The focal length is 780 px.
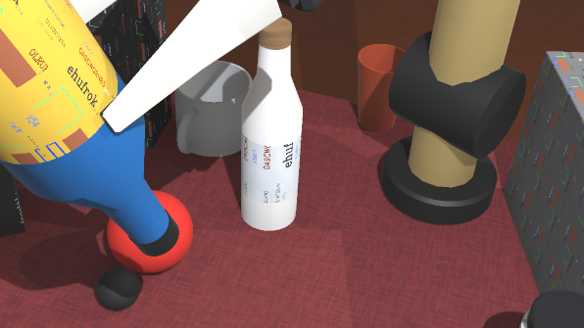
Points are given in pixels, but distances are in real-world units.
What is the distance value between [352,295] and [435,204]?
14.2 cm

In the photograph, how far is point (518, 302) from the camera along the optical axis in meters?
0.77

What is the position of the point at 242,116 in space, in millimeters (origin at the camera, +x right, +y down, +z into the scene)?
(-48, -47, 764)

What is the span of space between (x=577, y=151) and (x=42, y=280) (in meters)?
0.52

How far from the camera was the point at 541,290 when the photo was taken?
77.5 centimetres

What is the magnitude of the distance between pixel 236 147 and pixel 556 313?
44.6 cm

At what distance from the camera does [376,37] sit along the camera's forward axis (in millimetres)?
2480

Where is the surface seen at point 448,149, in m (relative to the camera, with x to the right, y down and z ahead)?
(0.165, -0.016, 0.815)

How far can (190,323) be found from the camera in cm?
73.5

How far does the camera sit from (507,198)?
883 mm

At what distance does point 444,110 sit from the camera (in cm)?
77.4

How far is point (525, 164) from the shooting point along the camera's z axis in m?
0.82

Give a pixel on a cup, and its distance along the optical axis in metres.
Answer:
[376, 85], 0.926 metres

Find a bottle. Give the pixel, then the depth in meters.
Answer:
(270, 135), 0.752 meters

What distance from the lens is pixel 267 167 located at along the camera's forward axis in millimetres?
778

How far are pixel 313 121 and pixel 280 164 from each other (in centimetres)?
22.0
